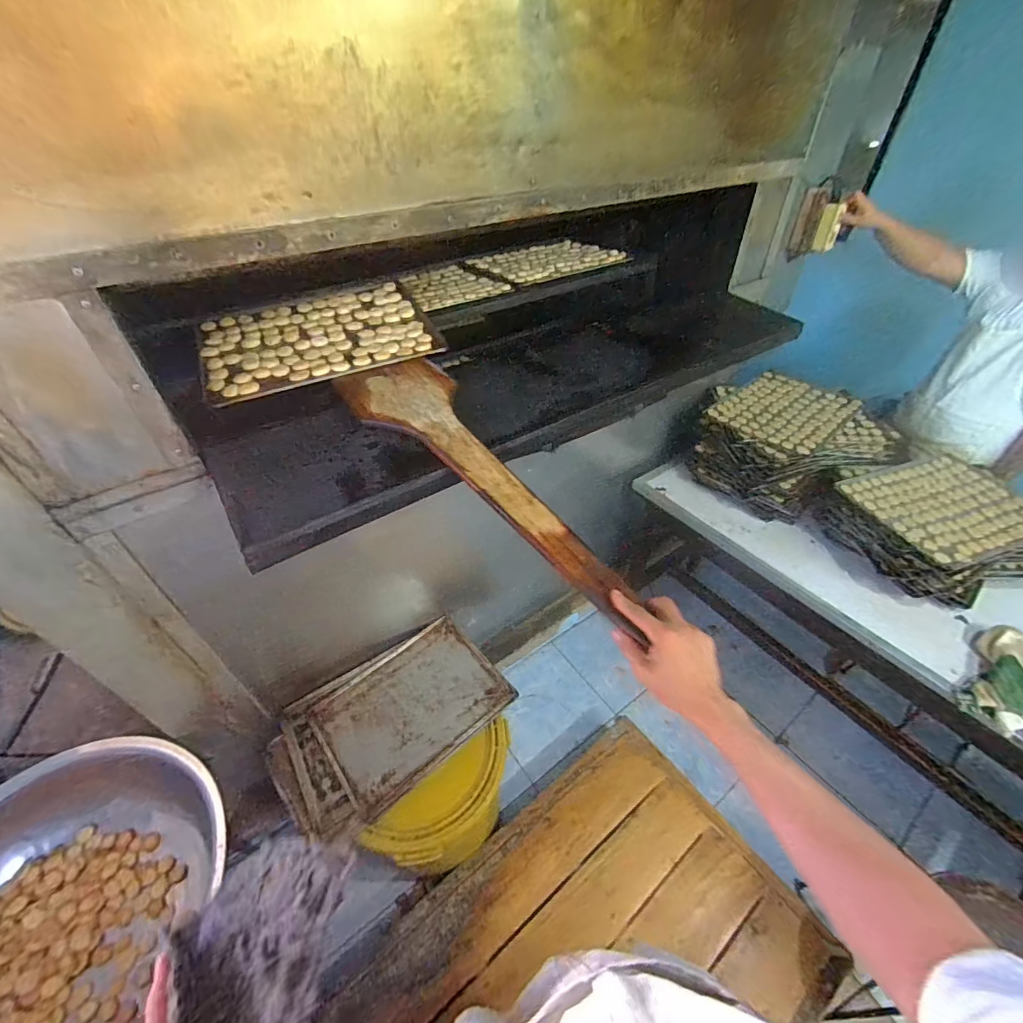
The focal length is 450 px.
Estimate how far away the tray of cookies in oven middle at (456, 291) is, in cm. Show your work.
Opposite edges: (416, 304), (509, 284)
Physical size ~ 26.5 cm
Size in the image = sqrt((509 - 416)**2 + (304 - 284)**2) = 95 px
Distance = focal length * physical size / size in the image = 450 * 26.5 / 95 = 125.5 cm
